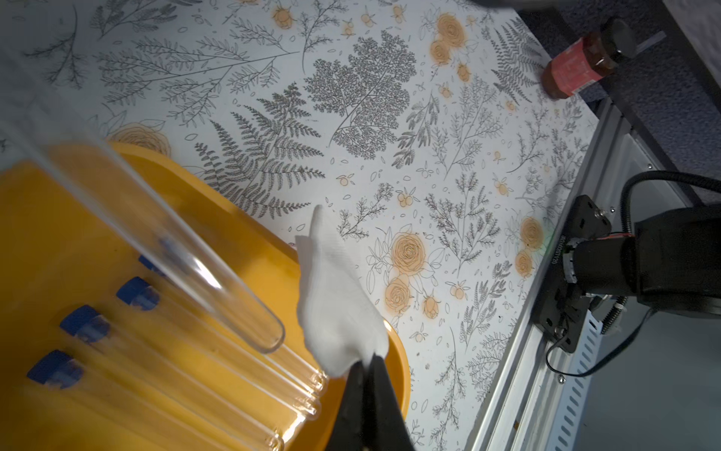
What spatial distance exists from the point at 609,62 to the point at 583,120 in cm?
10.4

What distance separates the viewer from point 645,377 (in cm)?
35.1

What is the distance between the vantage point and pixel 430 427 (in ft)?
0.773

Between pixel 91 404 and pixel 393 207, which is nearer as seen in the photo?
pixel 91 404

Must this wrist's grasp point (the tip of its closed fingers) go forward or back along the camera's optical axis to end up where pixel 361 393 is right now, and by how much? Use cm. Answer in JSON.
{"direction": "back", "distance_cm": 2.0}

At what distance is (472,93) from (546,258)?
21.9cm

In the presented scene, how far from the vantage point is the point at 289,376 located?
19.8 cm

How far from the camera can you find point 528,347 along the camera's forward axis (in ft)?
0.962

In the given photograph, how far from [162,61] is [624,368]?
611 millimetres

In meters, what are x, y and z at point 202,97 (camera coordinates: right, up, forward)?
(-0.134, 0.098, 0.210)

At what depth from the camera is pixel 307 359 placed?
20.4 centimetres

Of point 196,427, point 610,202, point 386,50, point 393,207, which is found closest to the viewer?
point 196,427

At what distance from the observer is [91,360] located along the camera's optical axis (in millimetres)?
158

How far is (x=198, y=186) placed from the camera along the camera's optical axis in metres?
0.141

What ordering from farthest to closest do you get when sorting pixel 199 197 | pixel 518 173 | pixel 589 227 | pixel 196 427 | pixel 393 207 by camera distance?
1. pixel 589 227
2. pixel 518 173
3. pixel 393 207
4. pixel 196 427
5. pixel 199 197

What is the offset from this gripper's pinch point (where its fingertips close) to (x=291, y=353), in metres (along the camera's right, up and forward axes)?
(-0.058, -0.046, 0.105)

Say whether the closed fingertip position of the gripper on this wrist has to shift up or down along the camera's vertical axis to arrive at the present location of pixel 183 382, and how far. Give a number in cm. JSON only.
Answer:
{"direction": "down", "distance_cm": 5.1}

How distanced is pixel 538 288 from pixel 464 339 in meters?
0.128

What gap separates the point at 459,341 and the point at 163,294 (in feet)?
0.855

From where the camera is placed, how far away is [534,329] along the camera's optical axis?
0.301 m

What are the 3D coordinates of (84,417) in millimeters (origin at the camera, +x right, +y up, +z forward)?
(-169, -110, 153)

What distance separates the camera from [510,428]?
0.268 metres

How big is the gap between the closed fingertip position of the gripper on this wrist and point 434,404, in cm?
19.4

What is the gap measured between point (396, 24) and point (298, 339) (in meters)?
0.332

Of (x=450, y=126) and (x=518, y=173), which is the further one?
(x=518, y=173)

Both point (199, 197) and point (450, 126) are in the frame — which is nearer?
point (199, 197)

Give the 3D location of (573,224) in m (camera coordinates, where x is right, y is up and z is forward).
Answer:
(0.282, -0.001, 0.341)
